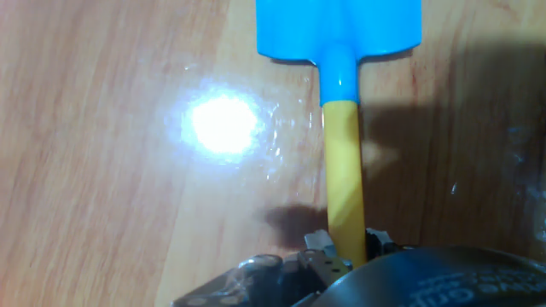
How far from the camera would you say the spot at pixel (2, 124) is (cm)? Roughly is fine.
26 cm
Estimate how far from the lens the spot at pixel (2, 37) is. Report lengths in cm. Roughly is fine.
26 cm
